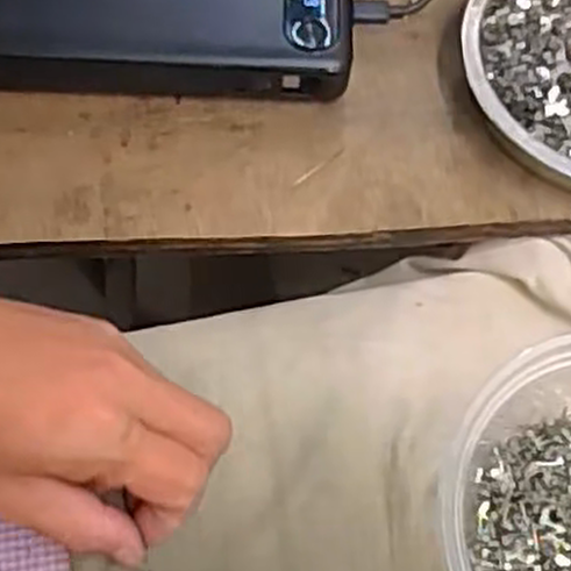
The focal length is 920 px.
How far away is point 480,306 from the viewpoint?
391 mm

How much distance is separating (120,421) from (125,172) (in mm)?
127

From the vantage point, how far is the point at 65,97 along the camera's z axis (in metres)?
0.39

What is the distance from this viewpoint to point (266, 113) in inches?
15.19

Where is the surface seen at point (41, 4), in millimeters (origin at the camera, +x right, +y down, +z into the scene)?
(-101, -116, 375)

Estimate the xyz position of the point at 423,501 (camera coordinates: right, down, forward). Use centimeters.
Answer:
(5.2, 8.2, 35.1)

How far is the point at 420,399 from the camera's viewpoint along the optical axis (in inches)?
14.42

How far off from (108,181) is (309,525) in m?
0.16

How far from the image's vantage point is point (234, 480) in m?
0.35

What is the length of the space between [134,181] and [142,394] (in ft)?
0.35

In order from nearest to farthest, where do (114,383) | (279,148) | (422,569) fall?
(114,383) → (422,569) → (279,148)

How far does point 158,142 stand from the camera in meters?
0.38

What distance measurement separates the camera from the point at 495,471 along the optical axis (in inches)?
13.87

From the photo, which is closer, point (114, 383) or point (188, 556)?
point (114, 383)

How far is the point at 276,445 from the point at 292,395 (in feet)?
0.07

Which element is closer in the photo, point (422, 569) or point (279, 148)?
point (422, 569)

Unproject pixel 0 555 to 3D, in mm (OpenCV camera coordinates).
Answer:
(-105, 99, 337)

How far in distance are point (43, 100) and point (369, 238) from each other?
14.9cm

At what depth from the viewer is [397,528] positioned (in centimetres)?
34.6

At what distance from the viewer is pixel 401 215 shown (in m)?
0.37

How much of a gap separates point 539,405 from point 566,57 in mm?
139

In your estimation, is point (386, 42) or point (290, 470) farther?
point (386, 42)

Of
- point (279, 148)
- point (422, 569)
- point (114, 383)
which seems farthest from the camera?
point (279, 148)
